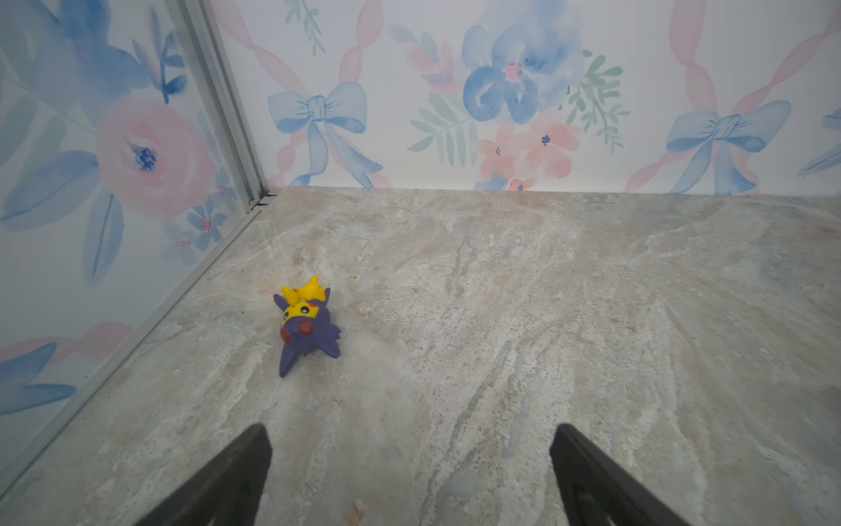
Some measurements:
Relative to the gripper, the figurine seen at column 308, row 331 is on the left.
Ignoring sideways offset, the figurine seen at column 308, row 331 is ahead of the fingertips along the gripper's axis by 10 cm.
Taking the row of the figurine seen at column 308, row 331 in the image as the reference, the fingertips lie below it.
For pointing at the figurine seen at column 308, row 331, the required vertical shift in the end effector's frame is down.
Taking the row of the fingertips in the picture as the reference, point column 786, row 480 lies below it.
